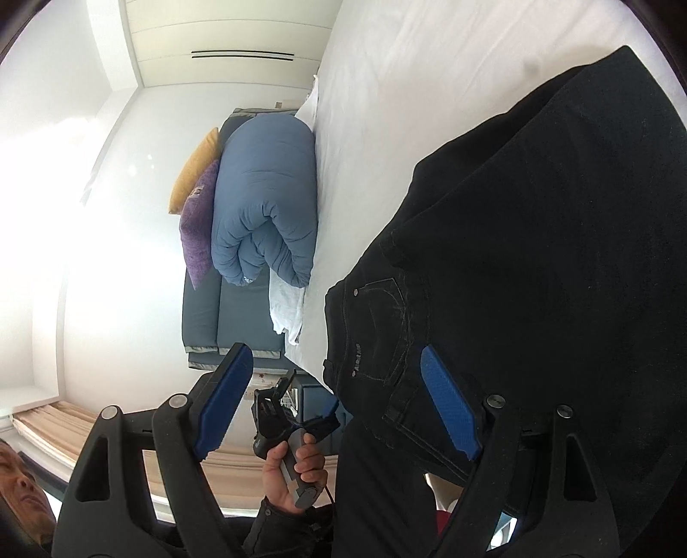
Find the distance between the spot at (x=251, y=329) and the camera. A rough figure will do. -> 5 feet
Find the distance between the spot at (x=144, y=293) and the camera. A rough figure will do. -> 6 feet
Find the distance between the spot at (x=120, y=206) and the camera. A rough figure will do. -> 6 feet
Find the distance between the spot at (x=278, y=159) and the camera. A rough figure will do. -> 3 feet
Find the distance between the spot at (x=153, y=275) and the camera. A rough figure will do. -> 6 feet
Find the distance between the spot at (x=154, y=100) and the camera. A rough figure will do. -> 6 feet
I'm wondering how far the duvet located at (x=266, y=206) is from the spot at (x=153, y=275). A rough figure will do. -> 5 feet
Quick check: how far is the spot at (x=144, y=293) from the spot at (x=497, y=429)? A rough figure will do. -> 8 feet
